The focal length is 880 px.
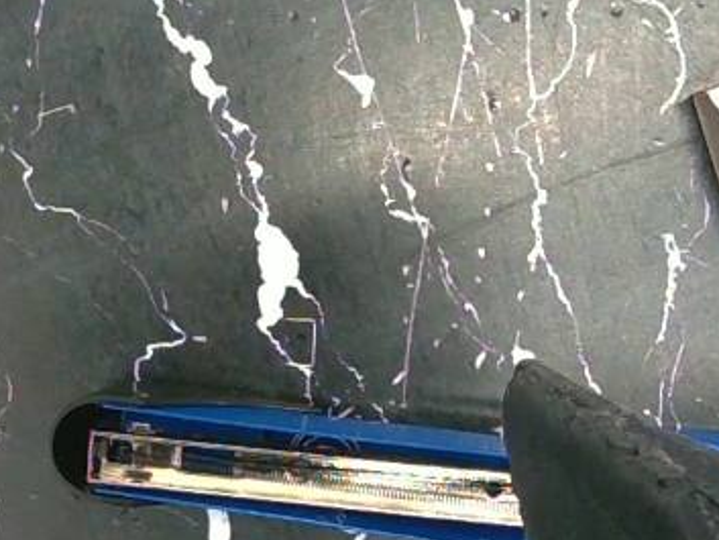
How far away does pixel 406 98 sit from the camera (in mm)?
230

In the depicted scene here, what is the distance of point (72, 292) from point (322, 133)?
81mm

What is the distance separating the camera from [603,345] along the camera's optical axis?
23.4 centimetres

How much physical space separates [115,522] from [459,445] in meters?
0.10

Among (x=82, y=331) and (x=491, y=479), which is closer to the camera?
(x=491, y=479)

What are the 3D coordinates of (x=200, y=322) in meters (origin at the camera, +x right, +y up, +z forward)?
(-0.043, -0.014, 0.235)

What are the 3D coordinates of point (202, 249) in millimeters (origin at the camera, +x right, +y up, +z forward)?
(-42, 5, 233)

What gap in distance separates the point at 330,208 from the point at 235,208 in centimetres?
2.5

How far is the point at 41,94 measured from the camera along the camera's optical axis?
231 mm

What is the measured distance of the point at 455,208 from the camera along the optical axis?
23.2cm

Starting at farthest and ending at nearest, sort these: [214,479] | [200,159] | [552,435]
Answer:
[200,159]
[214,479]
[552,435]

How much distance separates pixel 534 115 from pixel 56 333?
0.458 feet

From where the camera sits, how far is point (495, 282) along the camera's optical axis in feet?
0.76

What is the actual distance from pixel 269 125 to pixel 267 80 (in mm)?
12

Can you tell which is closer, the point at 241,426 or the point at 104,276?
the point at 241,426

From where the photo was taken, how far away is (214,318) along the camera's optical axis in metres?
0.23

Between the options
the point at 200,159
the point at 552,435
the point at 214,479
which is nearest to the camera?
the point at 552,435

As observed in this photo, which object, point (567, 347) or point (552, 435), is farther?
point (567, 347)

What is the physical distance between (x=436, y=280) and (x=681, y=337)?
0.06 m

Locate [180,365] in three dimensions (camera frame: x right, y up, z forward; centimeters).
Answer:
(-4.9, -2.6, 23.6)

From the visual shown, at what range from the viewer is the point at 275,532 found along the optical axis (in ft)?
0.79

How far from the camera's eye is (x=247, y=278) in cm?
23.4

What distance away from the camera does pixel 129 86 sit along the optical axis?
9.07 inches
